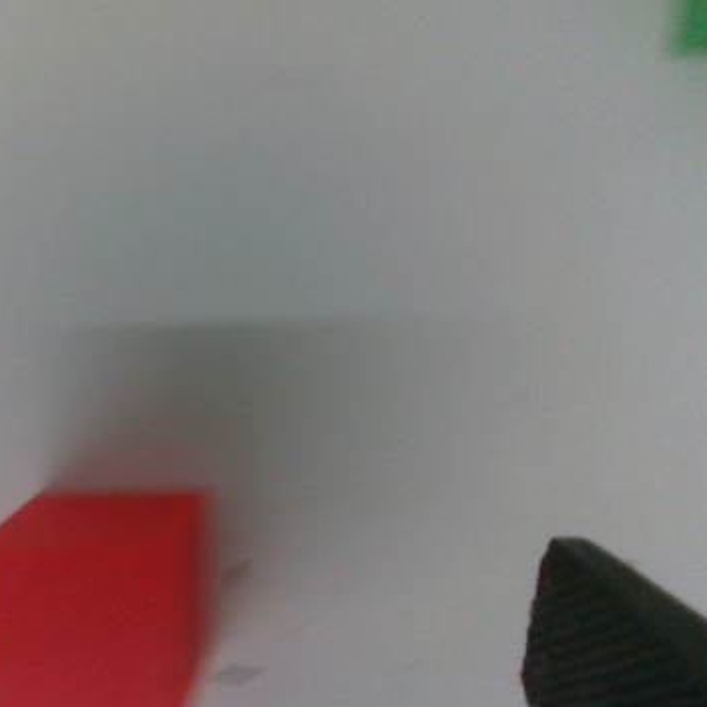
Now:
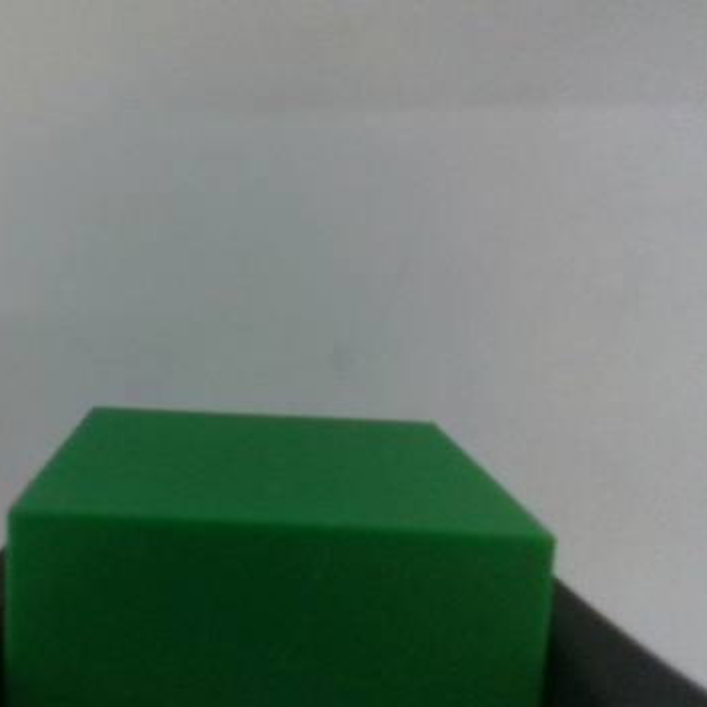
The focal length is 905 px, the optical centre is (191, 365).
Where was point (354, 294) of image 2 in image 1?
out of view
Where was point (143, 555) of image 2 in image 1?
moved
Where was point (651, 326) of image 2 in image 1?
out of view
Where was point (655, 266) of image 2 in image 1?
out of view
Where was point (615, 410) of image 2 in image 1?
out of view
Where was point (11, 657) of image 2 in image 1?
on the gripper
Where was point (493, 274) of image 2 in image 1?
out of view
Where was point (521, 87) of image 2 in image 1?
out of view
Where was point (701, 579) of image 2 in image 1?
out of view
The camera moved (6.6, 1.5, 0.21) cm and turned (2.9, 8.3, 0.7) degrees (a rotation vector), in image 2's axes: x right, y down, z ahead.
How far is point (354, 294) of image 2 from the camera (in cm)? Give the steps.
Same point in image 1: out of view, so can't triangulate
Depth ≈ 24.6 cm
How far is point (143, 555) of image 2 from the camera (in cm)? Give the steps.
Same point in image 1: it moved, so can't triangulate
Depth ≈ 8.9 cm
